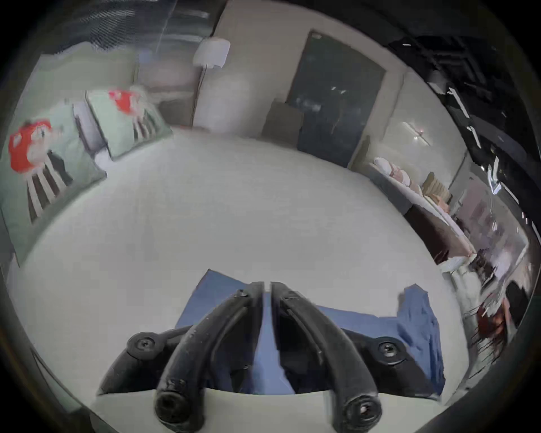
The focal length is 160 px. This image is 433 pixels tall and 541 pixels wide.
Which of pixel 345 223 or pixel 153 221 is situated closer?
pixel 153 221

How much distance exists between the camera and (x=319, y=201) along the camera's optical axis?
19.06 inches

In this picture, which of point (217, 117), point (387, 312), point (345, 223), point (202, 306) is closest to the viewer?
point (202, 306)

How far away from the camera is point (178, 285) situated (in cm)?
18.8

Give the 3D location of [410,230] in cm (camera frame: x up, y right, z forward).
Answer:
(-7.3, 70.8, 61.2)

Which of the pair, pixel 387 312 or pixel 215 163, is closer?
pixel 387 312

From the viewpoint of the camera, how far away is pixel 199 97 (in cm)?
181.9

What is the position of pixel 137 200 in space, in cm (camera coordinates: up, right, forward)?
(3.5, -29.1, 26.8)

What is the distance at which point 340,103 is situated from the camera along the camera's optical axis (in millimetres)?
2005

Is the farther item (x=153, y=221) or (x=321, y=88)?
(x=321, y=88)

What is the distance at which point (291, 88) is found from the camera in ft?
6.12

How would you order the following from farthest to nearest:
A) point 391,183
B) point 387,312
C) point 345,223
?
point 391,183 → point 345,223 → point 387,312

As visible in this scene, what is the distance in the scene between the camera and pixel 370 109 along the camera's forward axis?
1.99 m

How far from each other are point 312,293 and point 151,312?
0.24 m

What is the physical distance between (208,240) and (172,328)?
156 mm

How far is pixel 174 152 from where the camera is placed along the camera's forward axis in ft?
1.53

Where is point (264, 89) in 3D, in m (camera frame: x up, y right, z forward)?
(1.828, -0.090, 1.839)

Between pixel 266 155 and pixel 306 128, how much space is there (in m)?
2.12

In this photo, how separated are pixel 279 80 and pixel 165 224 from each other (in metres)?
2.51

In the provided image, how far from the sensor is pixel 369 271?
1.050ft

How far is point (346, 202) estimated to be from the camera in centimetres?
55.3

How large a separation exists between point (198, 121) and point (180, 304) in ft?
8.78

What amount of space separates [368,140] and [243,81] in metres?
2.21
